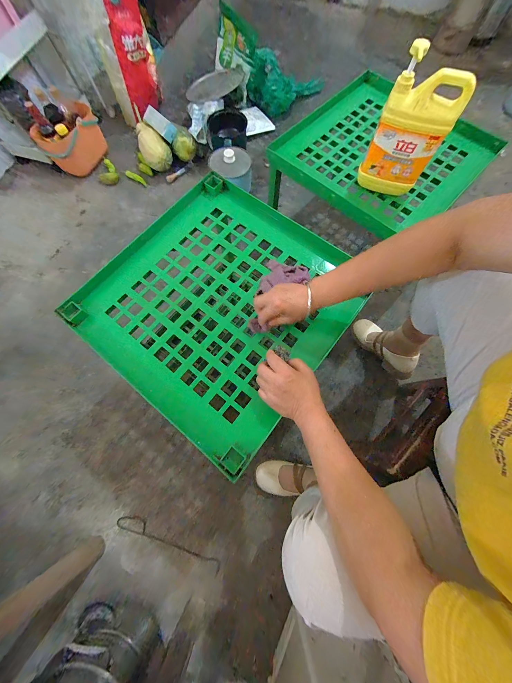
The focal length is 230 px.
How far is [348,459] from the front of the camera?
1.060ft

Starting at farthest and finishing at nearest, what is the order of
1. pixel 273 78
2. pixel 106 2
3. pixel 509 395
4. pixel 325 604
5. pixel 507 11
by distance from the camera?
pixel 507 11, pixel 273 78, pixel 106 2, pixel 325 604, pixel 509 395

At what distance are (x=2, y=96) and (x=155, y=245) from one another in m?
1.212

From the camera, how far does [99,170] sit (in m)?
1.073

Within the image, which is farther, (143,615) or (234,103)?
(234,103)

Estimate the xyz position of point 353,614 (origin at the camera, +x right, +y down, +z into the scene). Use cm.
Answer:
(10.8, 30.2, 25.3)

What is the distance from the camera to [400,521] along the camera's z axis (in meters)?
0.267

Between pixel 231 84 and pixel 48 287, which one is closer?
pixel 48 287

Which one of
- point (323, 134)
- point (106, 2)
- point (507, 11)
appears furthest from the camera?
point (507, 11)

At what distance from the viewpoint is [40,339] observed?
0.883 meters

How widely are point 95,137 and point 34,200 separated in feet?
1.316

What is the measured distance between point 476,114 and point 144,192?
186.0 centimetres

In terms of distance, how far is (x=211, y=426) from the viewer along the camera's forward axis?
1.407ft

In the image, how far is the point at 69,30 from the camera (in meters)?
0.966

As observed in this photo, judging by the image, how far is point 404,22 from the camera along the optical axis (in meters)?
1.385

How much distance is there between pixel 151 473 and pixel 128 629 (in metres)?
0.328

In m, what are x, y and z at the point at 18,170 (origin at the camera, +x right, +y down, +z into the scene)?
(-1.124, -0.810, 1.080)

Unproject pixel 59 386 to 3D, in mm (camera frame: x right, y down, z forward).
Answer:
(-698, 160, 811)

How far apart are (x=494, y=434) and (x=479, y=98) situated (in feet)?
6.779

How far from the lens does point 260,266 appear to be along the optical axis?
0.535 m

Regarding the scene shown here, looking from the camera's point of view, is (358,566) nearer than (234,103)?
Yes

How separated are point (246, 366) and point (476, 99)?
6.660 feet

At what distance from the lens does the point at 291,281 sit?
47.5 centimetres
